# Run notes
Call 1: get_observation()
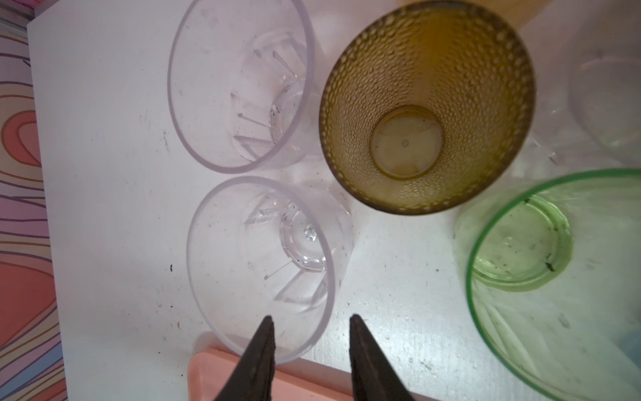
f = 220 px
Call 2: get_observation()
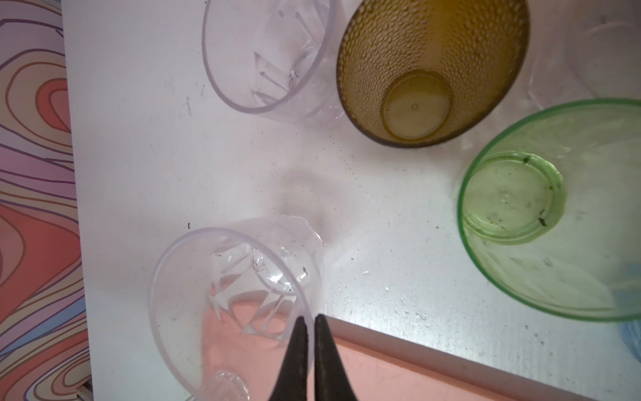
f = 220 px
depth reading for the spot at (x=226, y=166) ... 250 mm
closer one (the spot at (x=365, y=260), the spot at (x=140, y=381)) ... the spot at (x=365, y=260)
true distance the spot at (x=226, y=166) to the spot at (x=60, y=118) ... 435 mm
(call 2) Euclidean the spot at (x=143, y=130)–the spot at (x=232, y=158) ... 164 mm
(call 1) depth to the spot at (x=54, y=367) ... 425 mm
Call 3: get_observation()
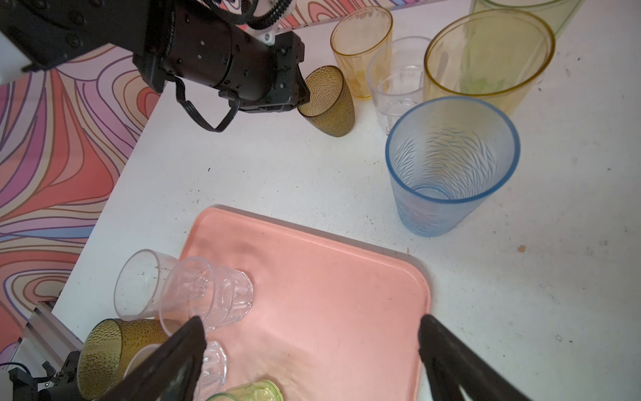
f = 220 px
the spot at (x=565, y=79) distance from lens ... 274 mm
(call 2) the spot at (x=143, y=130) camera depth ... 310 mm
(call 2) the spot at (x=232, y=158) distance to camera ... 246 mm
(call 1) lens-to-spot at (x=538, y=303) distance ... 132 mm
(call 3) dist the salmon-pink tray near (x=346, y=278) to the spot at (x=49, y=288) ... 714 mm
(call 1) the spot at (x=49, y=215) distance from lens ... 374 mm
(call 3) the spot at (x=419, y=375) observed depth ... 230 mm
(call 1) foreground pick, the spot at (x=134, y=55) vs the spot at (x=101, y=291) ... the spot at (x=134, y=55)
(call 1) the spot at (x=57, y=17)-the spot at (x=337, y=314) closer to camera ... the spot at (x=337, y=314)
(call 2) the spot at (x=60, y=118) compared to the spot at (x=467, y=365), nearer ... the spot at (x=467, y=365)
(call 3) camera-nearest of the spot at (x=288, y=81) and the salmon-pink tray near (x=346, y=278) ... the spot at (x=288, y=81)
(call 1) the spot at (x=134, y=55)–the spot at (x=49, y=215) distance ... 313 mm
